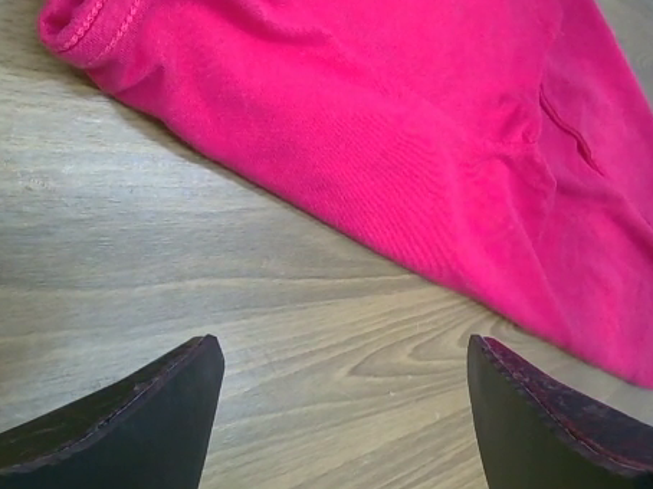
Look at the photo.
1. Let me check the distance from the surface at [3, 168] to the surface at [355, 298]. Roughly is fine.
My estimate is 15 centimetres.
2. Taking depth into account, what's the distance between the surface at [505, 253] and the surface at [135, 446]? Roughly is fine.
Estimated: 29 centimetres.
3. depth from camera for the surface at [462, 322]
Roughly is fine.
Around 33 centimetres.
4. Find the real distance, not the image one, between the surface at [462, 322] and the surface at [87, 321]. Roughly is fine.
The distance is about 21 centimetres.
